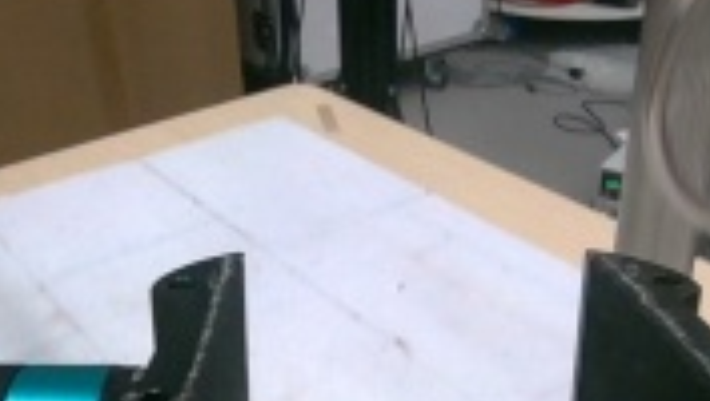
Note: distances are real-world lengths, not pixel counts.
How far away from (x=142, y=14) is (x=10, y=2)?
0.977ft

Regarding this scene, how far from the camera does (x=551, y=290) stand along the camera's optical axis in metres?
0.498

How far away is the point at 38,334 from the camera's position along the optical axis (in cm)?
47.4

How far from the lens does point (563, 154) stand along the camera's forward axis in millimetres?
2221

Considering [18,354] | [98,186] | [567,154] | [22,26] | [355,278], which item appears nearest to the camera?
[18,354]

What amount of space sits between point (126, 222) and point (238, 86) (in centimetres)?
166.8

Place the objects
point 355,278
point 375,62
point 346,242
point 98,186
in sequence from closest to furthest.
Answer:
point 355,278 < point 346,242 < point 98,186 < point 375,62

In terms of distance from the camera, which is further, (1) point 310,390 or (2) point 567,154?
(2) point 567,154

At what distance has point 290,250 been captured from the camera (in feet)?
1.800

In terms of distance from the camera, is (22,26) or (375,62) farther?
(22,26)

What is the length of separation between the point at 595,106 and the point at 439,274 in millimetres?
2097

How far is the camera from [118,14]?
6.424ft

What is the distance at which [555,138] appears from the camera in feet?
7.618

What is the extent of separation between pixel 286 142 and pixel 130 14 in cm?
140.1

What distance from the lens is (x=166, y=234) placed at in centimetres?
57.2

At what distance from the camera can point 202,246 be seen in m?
0.556

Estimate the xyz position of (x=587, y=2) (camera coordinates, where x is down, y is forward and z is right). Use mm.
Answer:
(-638, 2944, 754)

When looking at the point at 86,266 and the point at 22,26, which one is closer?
the point at 86,266

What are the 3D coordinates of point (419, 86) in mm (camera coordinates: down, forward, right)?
(-335, 2664, 189)

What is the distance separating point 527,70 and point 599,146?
589 mm

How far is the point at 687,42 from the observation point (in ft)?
0.582

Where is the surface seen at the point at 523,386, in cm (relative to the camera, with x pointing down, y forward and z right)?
(9.1, 42.1, 8.2)

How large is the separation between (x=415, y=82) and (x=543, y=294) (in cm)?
225.8
